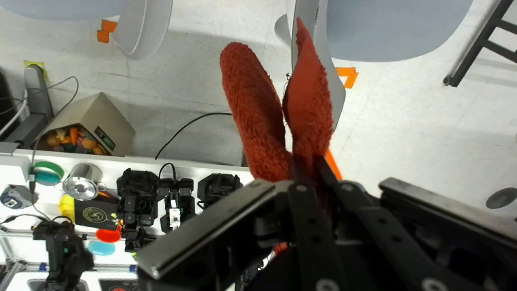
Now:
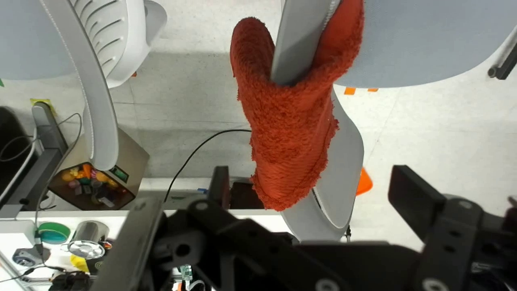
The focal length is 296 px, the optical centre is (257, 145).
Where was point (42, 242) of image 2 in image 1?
[35, 181]
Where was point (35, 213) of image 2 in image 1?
[33, 151]
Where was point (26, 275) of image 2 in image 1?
[5, 223]
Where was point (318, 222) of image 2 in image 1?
hidden
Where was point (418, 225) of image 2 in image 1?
on the gripper
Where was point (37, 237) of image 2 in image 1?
[32, 174]
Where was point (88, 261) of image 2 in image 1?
[77, 205]
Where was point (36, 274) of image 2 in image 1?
[16, 224]
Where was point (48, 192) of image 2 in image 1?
hidden
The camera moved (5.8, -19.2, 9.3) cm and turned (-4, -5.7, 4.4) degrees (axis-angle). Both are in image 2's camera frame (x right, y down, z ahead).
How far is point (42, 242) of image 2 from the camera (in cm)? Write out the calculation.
In image 1: (35, 181)
Lens distortion: small
Without the rotation = (35, 181) rotated by (4, 5.7, -4.4) degrees = (82, 173)
Shift in y = 173 - 242 = -69 px
Pixels from centre = 173 - 145 = 28 px
Depth = (focal length * move down - pixels from centre * move ahead) / shift = (296 * (-19.2) - 28 * 9.3) / (-69) = (-5683.2 - 260.4) / (-69) = -5943.6 / (-69) = 86.1 cm
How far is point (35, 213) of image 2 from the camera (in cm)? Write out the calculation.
In image 1: (33, 151)
Lens distortion: small
Without the rotation = (33, 151) rotated by (4, 5.7, -4.4) degrees = (77, 146)
Shift in y = 146 - 213 = -67 px
Pixels from centre = 146 - 145 = 1 px
Depth = (focal length * move down - pixels from centre * move ahead) / shift = (296 * (-19.2) - 1 * 9.3) / (-67) = (-5683.2 - 9.3) / (-67) = -5692.5 / (-67) = 85.0 cm
